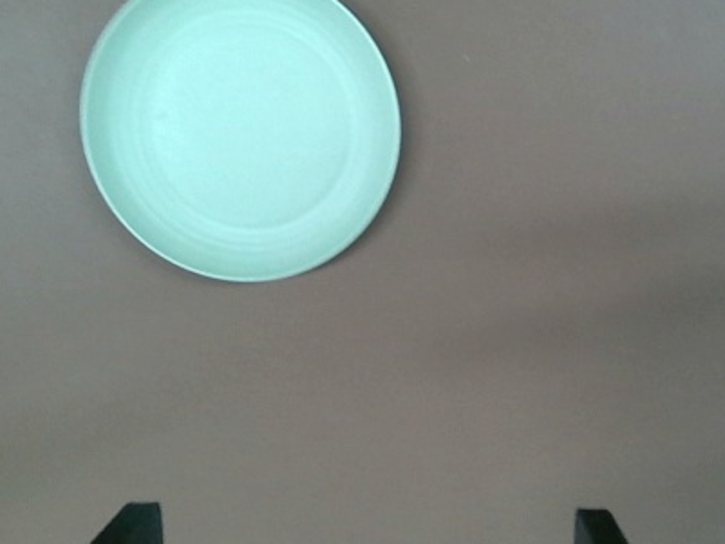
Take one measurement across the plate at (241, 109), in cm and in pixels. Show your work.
True span ≈ 22.7 cm
Edges: (82, 121), (398, 121)
Apparent span = 398 − 82 = 316 px
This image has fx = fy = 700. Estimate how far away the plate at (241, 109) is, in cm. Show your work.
Depth = focal length × true span ÷ apparent span = 700 × 22.7 ÷ 316 = 50.3 cm
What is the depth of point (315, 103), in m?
0.53
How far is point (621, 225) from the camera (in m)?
0.56
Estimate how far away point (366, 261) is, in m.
0.56
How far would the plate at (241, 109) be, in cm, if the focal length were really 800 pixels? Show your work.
Depth = focal length × true span ÷ apparent span = 800 × 22.7 ÷ 316 = 57.5 cm
